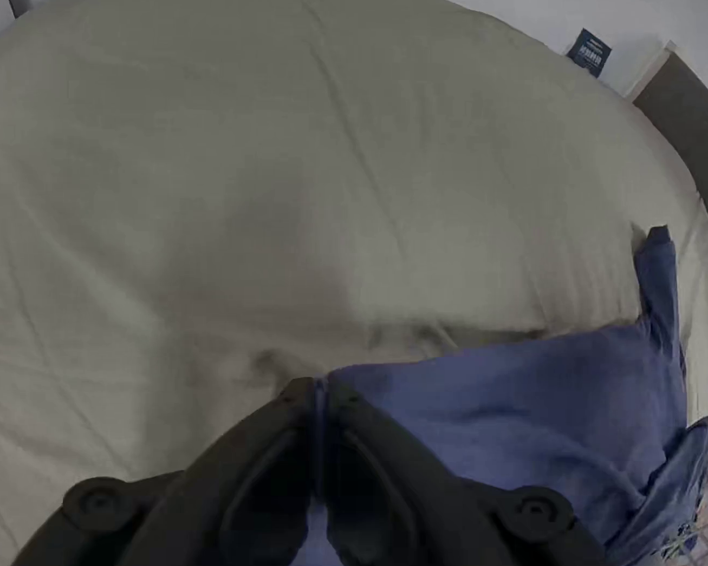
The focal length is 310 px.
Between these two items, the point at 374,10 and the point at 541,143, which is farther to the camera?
the point at 374,10

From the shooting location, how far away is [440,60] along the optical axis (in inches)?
13.75

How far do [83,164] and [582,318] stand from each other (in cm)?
46.5

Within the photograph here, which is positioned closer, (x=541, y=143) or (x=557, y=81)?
(x=541, y=143)

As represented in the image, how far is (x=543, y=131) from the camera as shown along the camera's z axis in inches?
13.60

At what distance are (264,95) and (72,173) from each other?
18.7cm

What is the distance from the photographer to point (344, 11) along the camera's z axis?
0.362 m

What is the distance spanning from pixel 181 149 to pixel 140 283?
11.4cm

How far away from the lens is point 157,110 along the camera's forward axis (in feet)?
0.680

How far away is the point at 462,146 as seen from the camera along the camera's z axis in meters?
0.277

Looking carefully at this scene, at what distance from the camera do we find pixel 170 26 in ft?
0.868

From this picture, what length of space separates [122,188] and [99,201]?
2.1 cm

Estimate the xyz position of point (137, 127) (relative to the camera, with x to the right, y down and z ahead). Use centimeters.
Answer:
(-18.5, -13.2, 19.6)

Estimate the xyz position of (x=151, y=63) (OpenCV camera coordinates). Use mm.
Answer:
(-220, -241, 228)

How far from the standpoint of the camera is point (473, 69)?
36.5 cm

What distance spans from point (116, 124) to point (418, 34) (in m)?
0.452

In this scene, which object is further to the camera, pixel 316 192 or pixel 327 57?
pixel 327 57

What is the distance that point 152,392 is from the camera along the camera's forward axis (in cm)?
14.3

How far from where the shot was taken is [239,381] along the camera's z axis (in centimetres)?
16.0

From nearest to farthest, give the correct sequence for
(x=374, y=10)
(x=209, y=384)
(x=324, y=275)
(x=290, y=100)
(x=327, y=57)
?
(x=209, y=384) → (x=324, y=275) → (x=290, y=100) → (x=327, y=57) → (x=374, y=10)

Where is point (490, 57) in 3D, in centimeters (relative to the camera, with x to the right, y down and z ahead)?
(25.4, -38.7, 41.0)

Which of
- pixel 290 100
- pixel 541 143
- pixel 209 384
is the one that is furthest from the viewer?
pixel 541 143

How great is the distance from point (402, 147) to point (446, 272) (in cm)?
12.0
